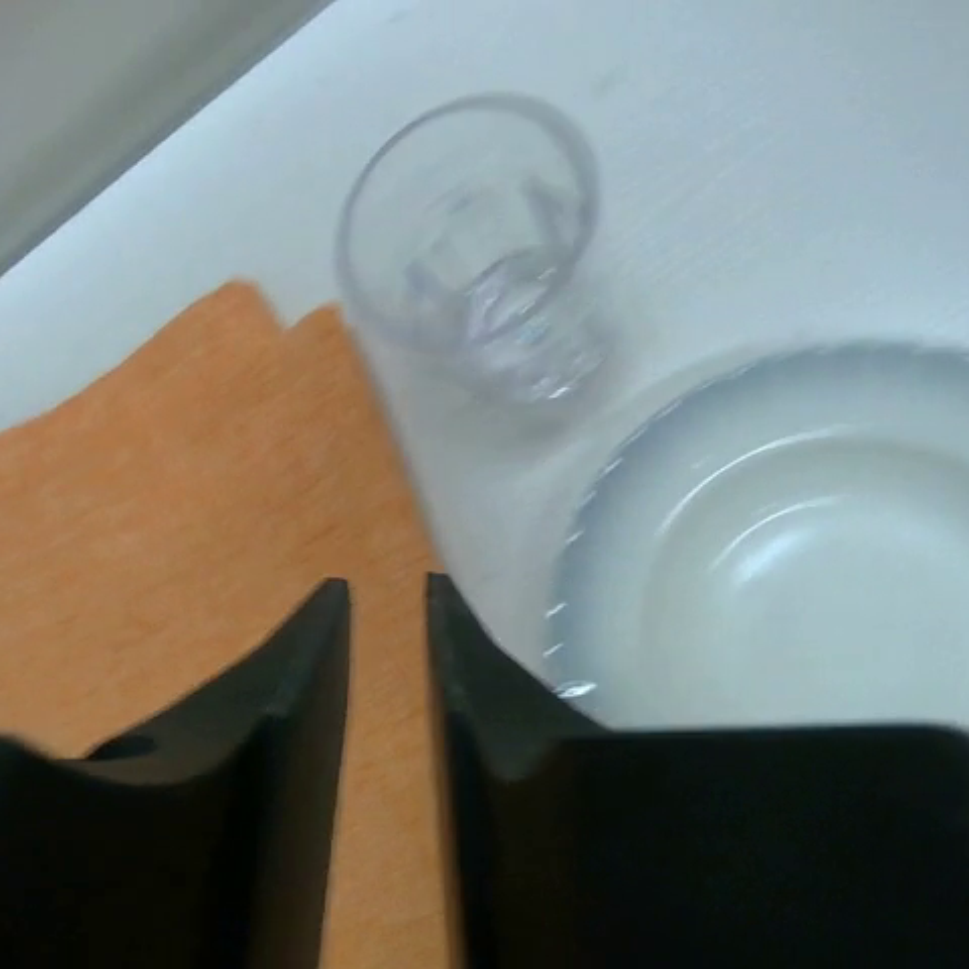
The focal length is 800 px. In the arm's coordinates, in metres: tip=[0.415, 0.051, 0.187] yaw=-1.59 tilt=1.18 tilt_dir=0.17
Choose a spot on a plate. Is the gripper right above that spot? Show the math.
Plate: at (816, 566)
Spot straight below the gripper: (584, 645)
Offset right in the picture ≈ 0.079 m
Offset up in the picture ≈ 0.023 m
Picture right, in the arm's axes = (cos(yaw), sin(yaw)) = (cos(-1.59), sin(-1.59)) = (-0.019, -1.000)
Picture up, in the arm's axes = (-sin(yaw), cos(yaw)) = (1.000, -0.019)
Move = offset right * picture right + offset up * picture up = 0.079 * (-0.019, -1.000) + 0.023 * (1.000, -0.019) = (0.021, -0.079) m
Goal = tip + move = (0.415, 0.051) + (0.021, -0.079) = (0.436, -0.028) m
Distance to move = sqrt(0.021^2 + (-0.079)^2) = 0.082 m
Lined up (within 0.02 m)? 0.082 >= 0.02, so no
